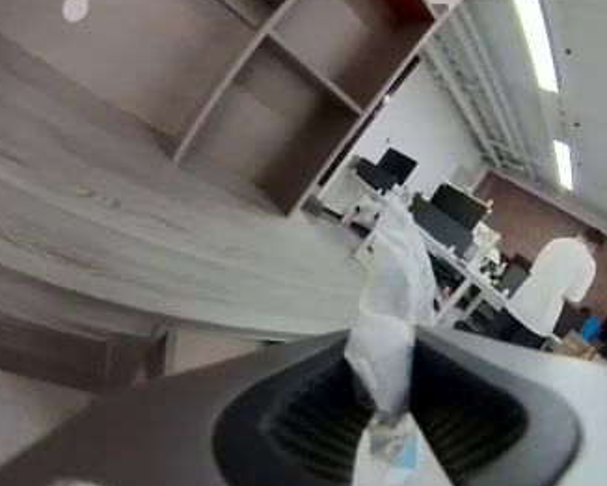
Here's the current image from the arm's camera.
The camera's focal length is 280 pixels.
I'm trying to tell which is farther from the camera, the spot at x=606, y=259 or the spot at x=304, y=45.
The spot at x=606, y=259.
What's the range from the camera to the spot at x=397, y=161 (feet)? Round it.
10 ft.
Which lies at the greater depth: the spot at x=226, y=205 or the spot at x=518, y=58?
The spot at x=518, y=58.
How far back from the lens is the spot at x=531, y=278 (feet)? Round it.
5 ft.
